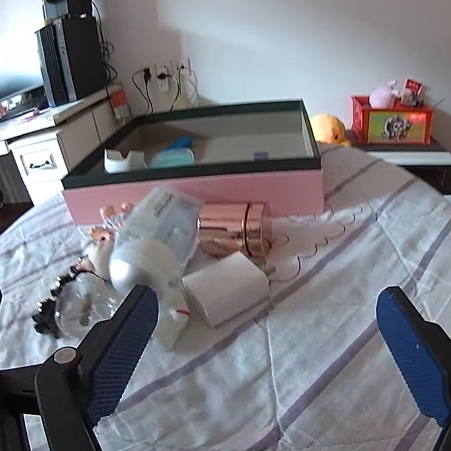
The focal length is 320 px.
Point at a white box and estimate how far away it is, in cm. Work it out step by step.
Location: (228, 290)
Edge pixels: (196, 304), (260, 269)
Span in pixels = sqrt((260 - 196)^2 + (304 - 269)^2) = 73 px
Real span: about 5.0 cm
Distance = focal length * real span / span in pixels = 320 * 5.0 / 73 = 21.9 cm
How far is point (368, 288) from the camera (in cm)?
21.4
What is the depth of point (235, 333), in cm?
19.4
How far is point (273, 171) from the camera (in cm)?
28.3
